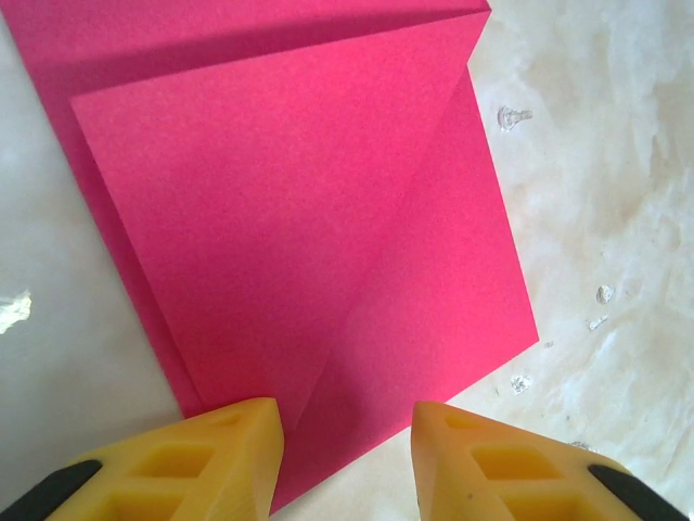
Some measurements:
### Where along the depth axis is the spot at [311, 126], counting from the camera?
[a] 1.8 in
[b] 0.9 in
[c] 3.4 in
[c] 3.4 in

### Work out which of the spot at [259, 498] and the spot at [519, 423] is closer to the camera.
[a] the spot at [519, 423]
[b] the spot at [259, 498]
[b] the spot at [259, 498]

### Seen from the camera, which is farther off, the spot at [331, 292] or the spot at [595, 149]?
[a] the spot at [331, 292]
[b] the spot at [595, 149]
[b] the spot at [595, 149]

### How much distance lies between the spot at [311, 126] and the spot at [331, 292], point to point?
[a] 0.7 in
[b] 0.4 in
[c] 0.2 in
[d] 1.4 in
[d] 1.4 in

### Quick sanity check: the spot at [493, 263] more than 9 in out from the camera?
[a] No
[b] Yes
[a] No

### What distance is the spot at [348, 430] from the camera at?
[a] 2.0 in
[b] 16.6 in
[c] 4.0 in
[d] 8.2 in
[c] 4.0 in

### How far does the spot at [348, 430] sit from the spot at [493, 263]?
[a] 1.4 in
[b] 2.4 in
[b] 2.4 in

